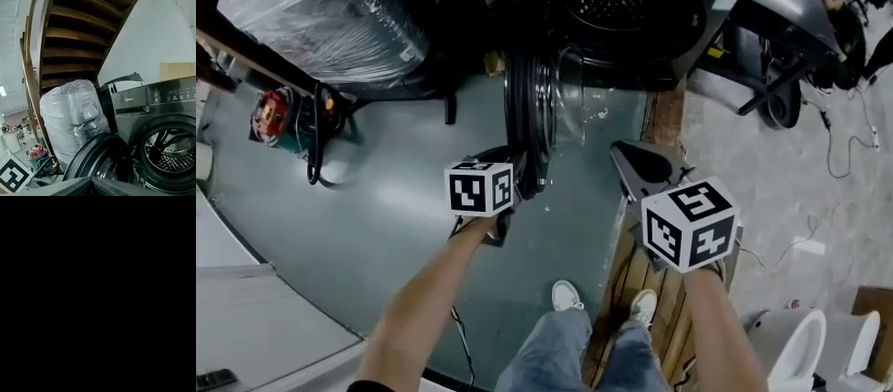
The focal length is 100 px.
i need the depth for the spot at pixel (16, 47)
A rough figure will do. Reply in plain English. -> Maybe 187 centimetres.
closer one? the spot at pixel (97, 75) / the spot at pixel (7, 99)
Reply in plain English. -> That's the spot at pixel (97, 75).
How far is the spot at pixel (106, 58) beyond the spot at pixel (153, 63) as seen from the camera? A rough figure will do. Reply in plain English. -> Looks like 56 centimetres.
Work out how far the spot at pixel (7, 99) is from the spot at pixel (106, 87). A rough figure will do. Reply in plain English. -> Roughly 472 centimetres.
Work out how far the spot at pixel (106, 87) is from the camera's viewpoint. A rough figure will do. Reply in plain English. -> The depth is 153 centimetres.
What's the distance between the spot at pixel (153, 63) and the spot at pixel (106, 58)? A rough figure will do. Reply in plain English. -> Straight line: 89 centimetres.
dist the spot at pixel (70, 72) to the spot at pixel (16, 47)? A rough figure will do. Reply in plain English. -> 140 centimetres or so.
